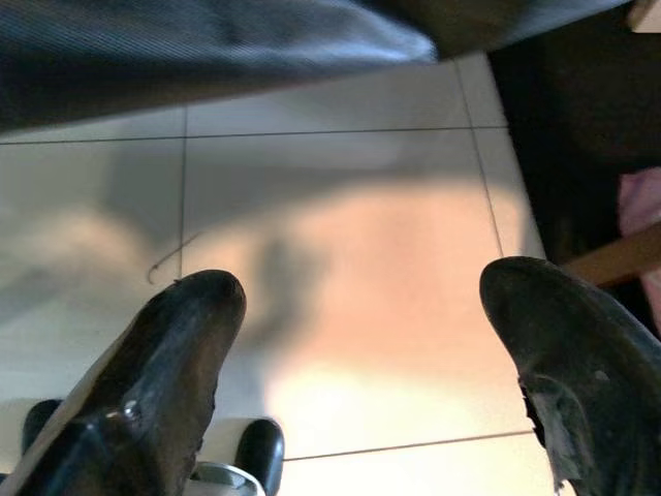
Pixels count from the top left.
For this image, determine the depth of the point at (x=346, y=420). 62.9 cm
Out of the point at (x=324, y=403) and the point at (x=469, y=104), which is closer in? the point at (x=324, y=403)
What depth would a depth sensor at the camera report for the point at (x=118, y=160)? 78.1 cm
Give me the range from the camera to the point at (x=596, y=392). 6.5 cm
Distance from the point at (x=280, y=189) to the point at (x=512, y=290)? 72.2 cm
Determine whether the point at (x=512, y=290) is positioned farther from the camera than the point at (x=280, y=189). no
